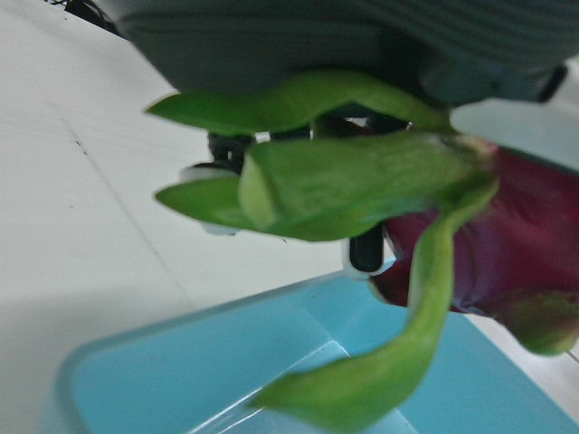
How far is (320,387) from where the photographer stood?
93 mm

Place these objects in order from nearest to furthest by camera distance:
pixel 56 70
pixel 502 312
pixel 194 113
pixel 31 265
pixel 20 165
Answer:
pixel 194 113 < pixel 502 312 < pixel 31 265 < pixel 20 165 < pixel 56 70

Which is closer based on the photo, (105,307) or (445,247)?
(445,247)

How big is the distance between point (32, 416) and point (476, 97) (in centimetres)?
21.0

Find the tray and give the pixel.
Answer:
(182, 381)

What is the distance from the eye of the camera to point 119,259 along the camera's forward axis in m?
0.295

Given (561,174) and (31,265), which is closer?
(561,174)

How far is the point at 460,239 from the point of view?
0.123 meters

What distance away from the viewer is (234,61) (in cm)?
8.4

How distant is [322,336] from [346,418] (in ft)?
0.939

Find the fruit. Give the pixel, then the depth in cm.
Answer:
[507, 254], 11.8 cm

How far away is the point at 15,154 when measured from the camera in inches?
12.36

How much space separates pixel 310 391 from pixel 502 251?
6.7 cm

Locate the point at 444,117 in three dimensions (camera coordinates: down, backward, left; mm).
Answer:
(-23, -98, -36)

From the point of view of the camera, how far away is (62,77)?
47.7cm

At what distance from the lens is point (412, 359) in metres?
0.098

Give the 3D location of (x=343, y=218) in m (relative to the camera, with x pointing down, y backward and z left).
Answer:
(0.001, -0.102, -0.013)

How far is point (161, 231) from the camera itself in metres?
0.356

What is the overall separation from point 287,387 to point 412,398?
0.306 m
